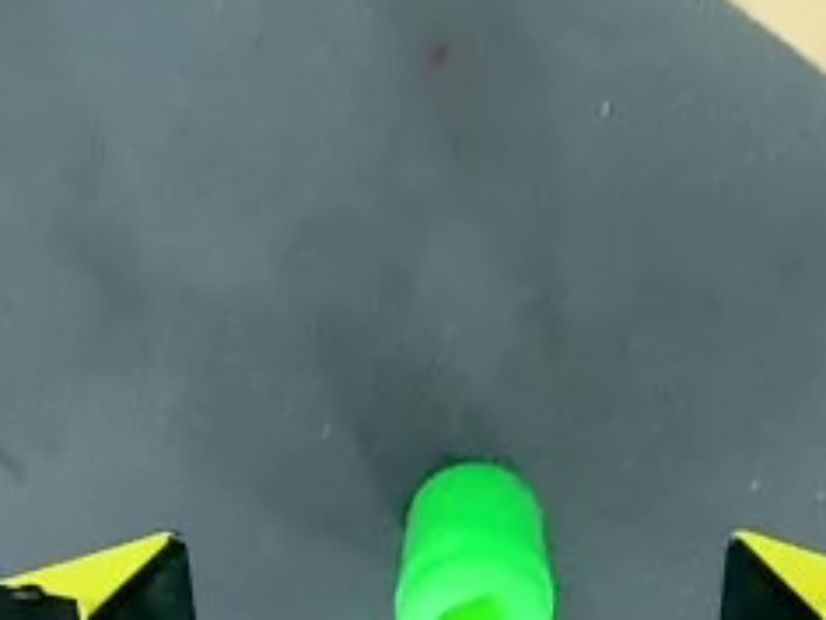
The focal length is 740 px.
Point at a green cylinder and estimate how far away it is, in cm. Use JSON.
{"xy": [474, 600], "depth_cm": 10.2}
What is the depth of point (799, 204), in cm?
15.3
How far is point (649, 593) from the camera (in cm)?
15.2
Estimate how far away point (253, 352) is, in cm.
15.3
